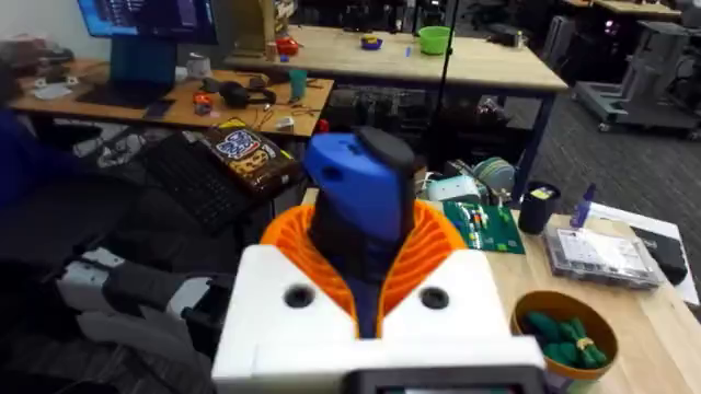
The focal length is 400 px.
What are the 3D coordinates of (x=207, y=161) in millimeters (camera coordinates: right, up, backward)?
(-385, 78, -1045)

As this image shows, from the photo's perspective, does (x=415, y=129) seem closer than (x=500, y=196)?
No

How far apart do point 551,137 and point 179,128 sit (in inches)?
122.91

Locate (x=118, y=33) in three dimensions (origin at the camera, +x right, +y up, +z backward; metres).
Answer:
(-1.029, 0.689, -1.741)

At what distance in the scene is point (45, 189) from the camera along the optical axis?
1.623 metres

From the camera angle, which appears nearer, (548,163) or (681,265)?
(681,265)

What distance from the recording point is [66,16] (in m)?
2.107

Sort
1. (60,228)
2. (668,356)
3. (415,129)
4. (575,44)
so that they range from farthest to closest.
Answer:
(575,44), (415,129), (60,228), (668,356)

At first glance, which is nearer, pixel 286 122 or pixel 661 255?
pixel 661 255

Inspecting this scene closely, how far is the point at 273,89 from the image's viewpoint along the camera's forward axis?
1.832 m

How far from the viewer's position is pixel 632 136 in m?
3.611

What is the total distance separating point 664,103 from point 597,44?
102.7cm

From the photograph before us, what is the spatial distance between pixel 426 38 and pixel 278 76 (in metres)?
1.035

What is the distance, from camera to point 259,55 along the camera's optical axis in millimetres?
2262

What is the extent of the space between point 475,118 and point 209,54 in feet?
5.439

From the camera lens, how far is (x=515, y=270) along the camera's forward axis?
0.802 m

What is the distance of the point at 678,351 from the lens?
2.168 ft

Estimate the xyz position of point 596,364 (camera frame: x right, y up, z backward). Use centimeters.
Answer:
(32.1, -23.2, -53.2)

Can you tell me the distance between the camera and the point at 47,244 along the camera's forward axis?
4.492ft

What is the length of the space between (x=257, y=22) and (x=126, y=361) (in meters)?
1.765

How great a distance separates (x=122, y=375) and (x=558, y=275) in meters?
1.582

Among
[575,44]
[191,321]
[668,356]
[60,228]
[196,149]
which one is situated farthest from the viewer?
[575,44]

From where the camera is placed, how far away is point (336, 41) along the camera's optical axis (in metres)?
2.648
